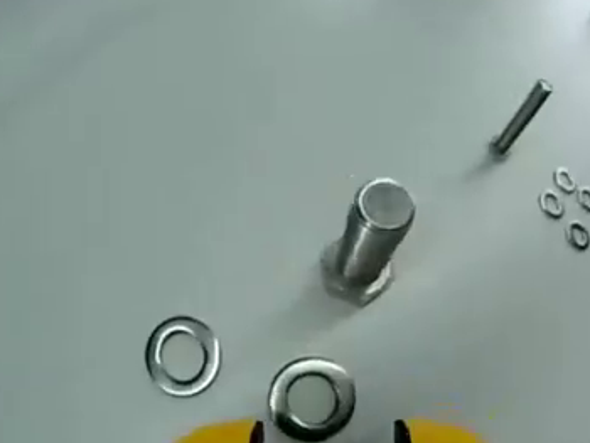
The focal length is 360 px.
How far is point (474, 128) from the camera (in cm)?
20.7
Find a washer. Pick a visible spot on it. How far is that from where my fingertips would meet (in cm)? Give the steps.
Where the fingertips would meet: at (317, 402), depth ≈ 12.4 cm
Washer: at (302, 430), depth ≈ 14.4 cm
Ahead = object depth - fingertip depth = 14.4 - 12.4 = 2.0 cm
Right of the fingertips ≈ -0.7 cm
Down from the fingertips ≈ 2.1 cm
Distance = √(ahead² + right² + down²) = √(2.0² + (-0.7)² + 2.1²) = 3.0 cm
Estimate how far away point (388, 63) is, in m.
0.222
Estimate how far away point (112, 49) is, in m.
0.223
